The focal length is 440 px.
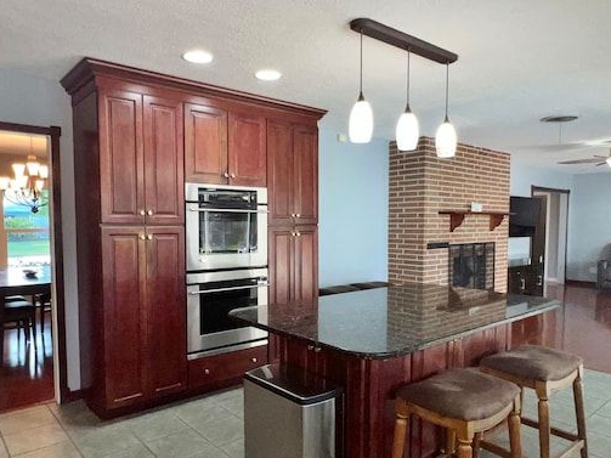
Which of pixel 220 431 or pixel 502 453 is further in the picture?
pixel 220 431

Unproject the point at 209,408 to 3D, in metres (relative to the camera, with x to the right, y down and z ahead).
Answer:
(-0.66, 1.23, 3.00)

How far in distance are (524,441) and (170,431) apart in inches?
82.9

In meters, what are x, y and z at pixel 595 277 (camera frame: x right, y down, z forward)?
(5.51, 0.92, 8.50)

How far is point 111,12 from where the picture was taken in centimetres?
195

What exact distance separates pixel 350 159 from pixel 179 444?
3.21m

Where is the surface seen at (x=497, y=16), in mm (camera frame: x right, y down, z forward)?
(867, -961, 2014)

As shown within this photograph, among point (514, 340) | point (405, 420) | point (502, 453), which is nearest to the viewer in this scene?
point (405, 420)

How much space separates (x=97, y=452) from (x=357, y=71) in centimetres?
269

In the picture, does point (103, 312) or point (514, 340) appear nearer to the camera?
point (103, 312)

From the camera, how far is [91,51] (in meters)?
2.41

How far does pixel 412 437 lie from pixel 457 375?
0.44 meters

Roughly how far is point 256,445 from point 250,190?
1871 millimetres

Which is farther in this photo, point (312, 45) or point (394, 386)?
point (312, 45)

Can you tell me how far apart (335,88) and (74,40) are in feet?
5.41

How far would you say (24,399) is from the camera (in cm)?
315

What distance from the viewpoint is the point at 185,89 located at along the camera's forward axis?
2.98 meters

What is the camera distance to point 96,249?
273 centimetres

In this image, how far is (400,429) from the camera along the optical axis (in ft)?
5.96

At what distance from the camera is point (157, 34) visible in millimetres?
2190

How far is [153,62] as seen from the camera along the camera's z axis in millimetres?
2593

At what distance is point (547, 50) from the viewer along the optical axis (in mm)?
2421

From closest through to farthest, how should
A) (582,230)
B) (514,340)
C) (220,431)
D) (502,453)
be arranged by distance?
(502,453) → (220,431) → (514,340) → (582,230)
